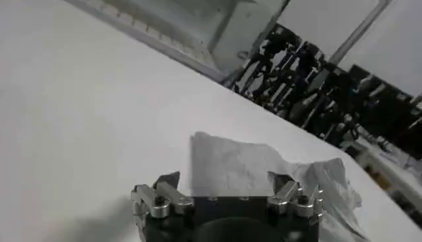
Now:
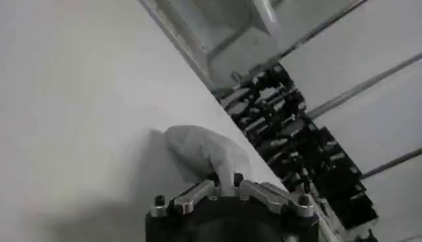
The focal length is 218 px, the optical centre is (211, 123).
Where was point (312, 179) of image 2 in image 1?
[359, 123]
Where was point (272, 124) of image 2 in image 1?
[295, 85]
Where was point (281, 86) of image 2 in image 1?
[289, 45]
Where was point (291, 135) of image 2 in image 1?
[319, 88]
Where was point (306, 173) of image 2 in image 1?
[350, 119]
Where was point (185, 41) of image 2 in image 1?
[183, 43]
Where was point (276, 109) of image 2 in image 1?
[294, 69]
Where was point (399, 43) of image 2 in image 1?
out of view
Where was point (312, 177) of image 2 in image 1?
[358, 121]
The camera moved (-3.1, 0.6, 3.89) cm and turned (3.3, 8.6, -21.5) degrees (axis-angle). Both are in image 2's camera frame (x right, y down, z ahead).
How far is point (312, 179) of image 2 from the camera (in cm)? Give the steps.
Same point in image 1: (359, 123)
Lens distortion: small
Without the rotation = (359, 123) rotated by (-3.3, -8.6, 21.5) degrees = (305, 179)
Disparity in x = 305 - 312 = -7 px, too small to triangulate
Depth ≈ 182.7 cm
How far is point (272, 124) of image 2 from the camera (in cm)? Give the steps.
Same point in image 1: (295, 85)
Lens distortion: small
Without the rotation = (295, 85) rotated by (-3.3, -8.6, 21.5) degrees = (265, 125)
Disparity in x = 265 - 272 = -7 px, too small to triangulate
Depth ≈ 142.3 cm
